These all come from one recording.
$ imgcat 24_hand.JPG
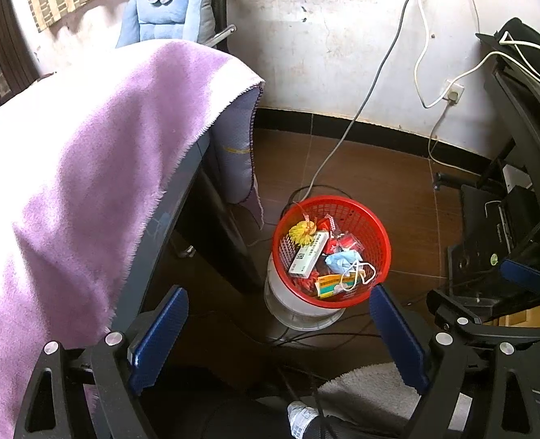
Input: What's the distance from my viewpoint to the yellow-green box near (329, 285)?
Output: about 44.2 centimetres
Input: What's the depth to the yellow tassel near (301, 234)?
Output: about 45.8 centimetres
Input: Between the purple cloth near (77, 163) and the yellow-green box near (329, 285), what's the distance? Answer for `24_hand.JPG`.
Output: about 42.9 centimetres
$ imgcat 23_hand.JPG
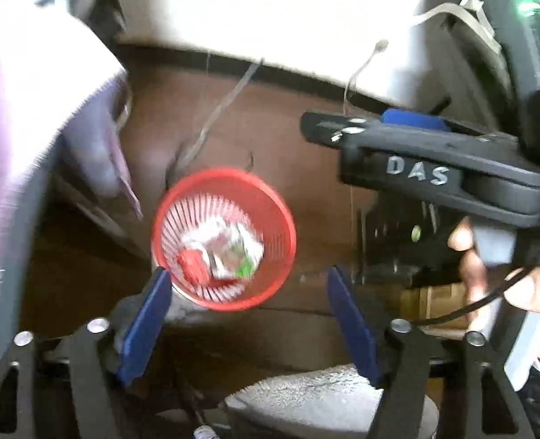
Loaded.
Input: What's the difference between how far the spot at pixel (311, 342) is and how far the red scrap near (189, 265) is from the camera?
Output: about 35.1 centimetres
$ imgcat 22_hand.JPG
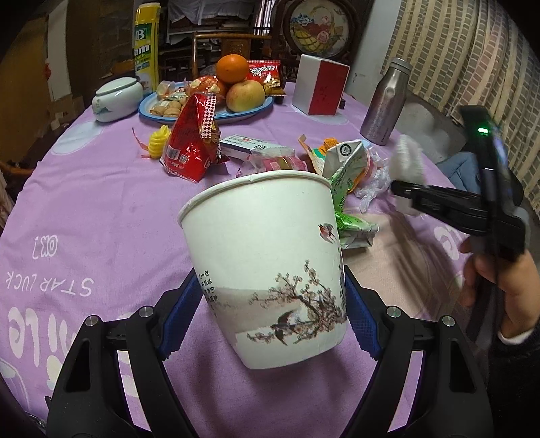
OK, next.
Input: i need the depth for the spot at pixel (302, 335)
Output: about 7.6 centimetres
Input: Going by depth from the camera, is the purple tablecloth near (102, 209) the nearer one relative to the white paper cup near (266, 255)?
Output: no
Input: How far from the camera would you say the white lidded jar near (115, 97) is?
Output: about 30.3 centimetres
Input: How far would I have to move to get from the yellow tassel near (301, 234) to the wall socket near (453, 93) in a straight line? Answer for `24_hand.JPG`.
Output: about 85.2 centimetres
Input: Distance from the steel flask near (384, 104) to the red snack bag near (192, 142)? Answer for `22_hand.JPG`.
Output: about 38.1 centimetres
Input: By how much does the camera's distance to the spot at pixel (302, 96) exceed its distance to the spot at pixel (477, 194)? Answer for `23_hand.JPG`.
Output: about 97.5 centimetres
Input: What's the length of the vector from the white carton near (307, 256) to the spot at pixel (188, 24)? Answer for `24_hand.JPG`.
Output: about 60.9 centimetres
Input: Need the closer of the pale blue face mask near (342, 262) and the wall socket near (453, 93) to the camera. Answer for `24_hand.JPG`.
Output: the pale blue face mask
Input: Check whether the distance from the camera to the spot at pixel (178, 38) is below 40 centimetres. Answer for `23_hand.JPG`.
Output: no
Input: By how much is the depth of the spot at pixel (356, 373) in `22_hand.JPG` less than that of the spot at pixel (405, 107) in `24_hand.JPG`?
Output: 70.0 centimetres
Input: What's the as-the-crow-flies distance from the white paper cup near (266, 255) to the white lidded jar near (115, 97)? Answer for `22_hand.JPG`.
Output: about 48.5 centimetres
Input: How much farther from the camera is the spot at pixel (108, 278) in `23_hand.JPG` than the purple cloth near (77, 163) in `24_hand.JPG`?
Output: 59.5 centimetres
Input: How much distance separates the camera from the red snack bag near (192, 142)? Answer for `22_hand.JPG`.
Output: about 21.9 centimetres
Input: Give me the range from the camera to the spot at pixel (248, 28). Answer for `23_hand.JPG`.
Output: about 75.7 centimetres
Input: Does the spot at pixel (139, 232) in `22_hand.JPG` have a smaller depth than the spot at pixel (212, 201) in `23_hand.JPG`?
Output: yes
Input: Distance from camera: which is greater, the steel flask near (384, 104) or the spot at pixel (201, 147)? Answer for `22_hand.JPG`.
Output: the steel flask near (384, 104)
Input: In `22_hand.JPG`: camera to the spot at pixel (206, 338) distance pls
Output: about 13.3 centimetres
